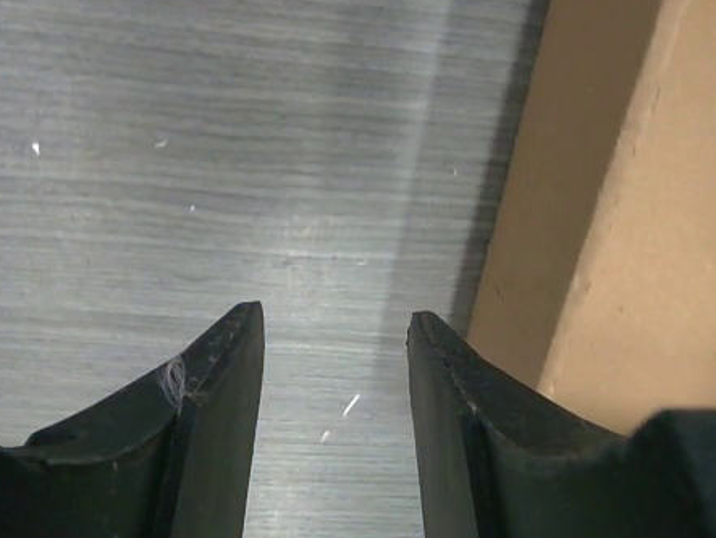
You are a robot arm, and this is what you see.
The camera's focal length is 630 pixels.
Pixel (488, 512) — depth? Answer: 72 mm
Identify whichever of pixel (456, 351) and pixel (379, 5) lies farther from the camera. Answer: Pixel (379, 5)
Is pixel (521, 348) or is pixel (684, 272) the farther one from the camera? Answer: Pixel (684, 272)
